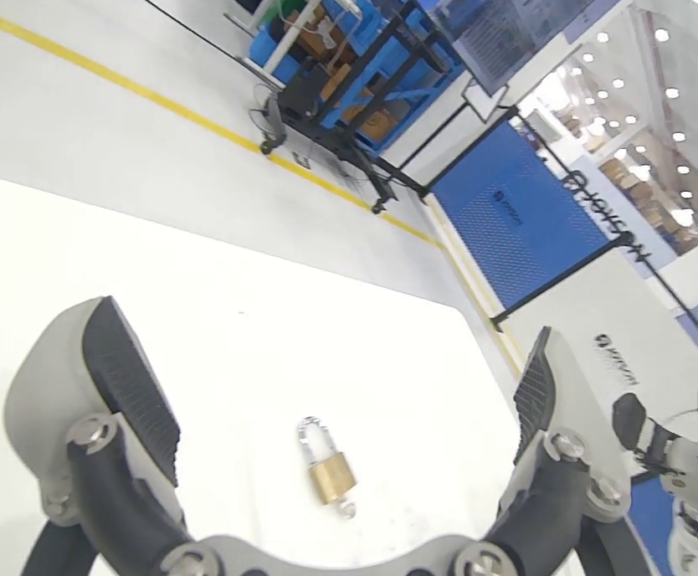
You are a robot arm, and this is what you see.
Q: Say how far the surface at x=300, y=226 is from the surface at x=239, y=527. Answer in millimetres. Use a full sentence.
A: As the crow flies, the surface at x=300, y=226 to the surface at x=239, y=527 is 1945 millimetres.
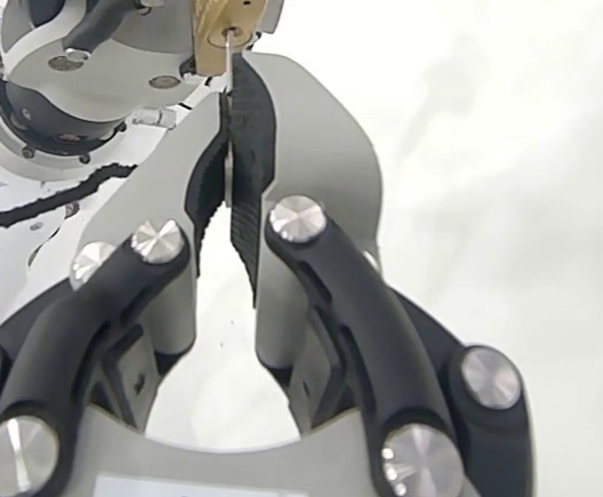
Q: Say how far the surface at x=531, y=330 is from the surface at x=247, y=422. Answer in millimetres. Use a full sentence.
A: As the crow flies, the surface at x=531, y=330 to the surface at x=247, y=422 is 215 millimetres.
